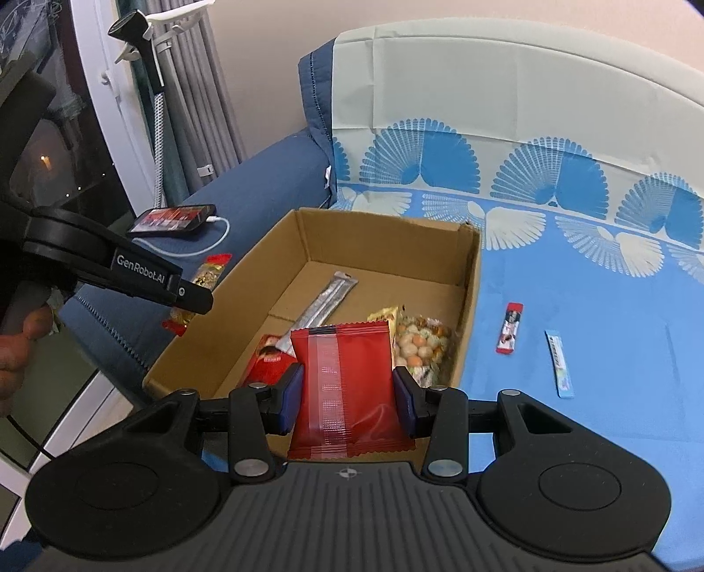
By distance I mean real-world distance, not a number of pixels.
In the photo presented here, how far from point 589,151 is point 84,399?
159.3 cm

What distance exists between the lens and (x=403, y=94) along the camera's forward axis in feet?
1.92

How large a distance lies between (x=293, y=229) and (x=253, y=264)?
99 millimetres

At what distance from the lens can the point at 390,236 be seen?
45.2 cm

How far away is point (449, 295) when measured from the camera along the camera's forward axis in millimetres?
446

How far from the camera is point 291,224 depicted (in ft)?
1.59

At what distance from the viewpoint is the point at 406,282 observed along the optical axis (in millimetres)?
480

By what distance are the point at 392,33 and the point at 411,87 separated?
0.14 meters

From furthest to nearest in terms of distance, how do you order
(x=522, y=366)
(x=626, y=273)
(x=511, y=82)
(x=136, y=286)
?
1. (x=511, y=82)
2. (x=626, y=273)
3. (x=522, y=366)
4. (x=136, y=286)

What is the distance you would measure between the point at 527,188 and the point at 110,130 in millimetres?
1238

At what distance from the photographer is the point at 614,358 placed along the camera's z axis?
0.34 m

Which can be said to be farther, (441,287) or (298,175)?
(298,175)

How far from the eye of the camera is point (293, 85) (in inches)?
32.97

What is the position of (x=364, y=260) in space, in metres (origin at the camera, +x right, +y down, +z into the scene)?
(0.024, -0.052, 0.500)

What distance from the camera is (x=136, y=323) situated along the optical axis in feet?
1.12

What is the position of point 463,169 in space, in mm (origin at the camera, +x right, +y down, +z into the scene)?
(239, -261, 623)

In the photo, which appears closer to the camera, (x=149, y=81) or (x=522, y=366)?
(x=522, y=366)

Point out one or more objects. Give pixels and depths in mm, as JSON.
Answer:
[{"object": "small red bar", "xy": [509, 328], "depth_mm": 414}, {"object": "blue sofa cover", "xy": [572, 286], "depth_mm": 446}, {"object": "flat red pouch", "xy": [347, 387], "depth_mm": 127}, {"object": "pale blue stick", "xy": [560, 362], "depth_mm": 355}]
